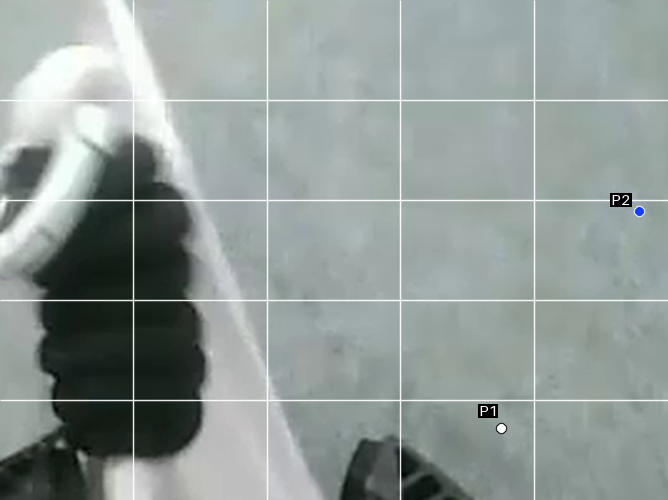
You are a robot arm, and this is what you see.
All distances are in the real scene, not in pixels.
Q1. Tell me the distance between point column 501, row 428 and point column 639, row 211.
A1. 0.115 m or so.

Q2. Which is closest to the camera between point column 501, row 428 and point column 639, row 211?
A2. That would be point column 501, row 428.

